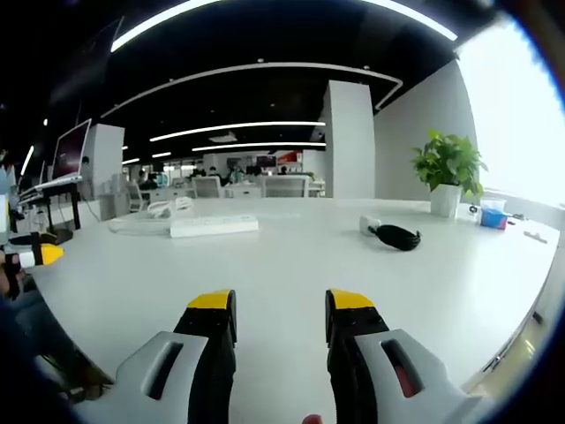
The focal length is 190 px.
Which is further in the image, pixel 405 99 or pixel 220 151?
pixel 220 151

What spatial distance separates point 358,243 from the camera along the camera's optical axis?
1.152ft

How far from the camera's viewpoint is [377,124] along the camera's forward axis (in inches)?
128.04

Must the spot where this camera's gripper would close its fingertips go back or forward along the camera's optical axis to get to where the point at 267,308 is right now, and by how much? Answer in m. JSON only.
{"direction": "forward", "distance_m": 0.032}

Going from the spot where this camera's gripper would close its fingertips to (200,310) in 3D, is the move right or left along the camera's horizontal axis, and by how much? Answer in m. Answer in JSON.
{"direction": "left", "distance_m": 0.051}

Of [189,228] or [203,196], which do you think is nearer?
[189,228]

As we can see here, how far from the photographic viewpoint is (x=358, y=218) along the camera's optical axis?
56.8 cm

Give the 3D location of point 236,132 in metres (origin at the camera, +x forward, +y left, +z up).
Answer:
(4.648, 1.230, 2.125)

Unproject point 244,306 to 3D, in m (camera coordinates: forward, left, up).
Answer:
(0.162, 0.035, -0.092)

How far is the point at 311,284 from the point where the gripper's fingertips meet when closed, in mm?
85

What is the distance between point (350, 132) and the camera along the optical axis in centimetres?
268.5

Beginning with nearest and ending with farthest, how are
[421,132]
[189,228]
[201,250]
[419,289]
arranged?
1. [419,289]
2. [201,250]
3. [189,228]
4. [421,132]

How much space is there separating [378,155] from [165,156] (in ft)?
18.449

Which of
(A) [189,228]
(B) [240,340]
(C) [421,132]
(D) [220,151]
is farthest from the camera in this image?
(D) [220,151]

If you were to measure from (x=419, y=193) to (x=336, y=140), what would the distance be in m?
1.521

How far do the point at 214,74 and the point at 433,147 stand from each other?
340.2 centimetres

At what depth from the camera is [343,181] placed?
279.9 centimetres

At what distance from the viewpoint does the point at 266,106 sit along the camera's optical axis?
12.114ft

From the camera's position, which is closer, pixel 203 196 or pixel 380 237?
pixel 380 237

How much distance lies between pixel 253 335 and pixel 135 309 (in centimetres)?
12.5

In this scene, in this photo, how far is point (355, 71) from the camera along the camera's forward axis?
84.12 inches

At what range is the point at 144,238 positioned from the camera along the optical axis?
0.357 m

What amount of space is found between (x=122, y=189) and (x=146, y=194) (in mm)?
779

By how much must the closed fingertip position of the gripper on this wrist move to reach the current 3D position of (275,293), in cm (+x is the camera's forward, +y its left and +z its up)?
(5.9, 1.7, -3.3)

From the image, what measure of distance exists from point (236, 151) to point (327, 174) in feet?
9.810

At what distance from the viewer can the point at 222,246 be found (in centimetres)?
33.7

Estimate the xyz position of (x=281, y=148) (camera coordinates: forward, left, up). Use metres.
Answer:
(4.980, 0.014, 1.733)
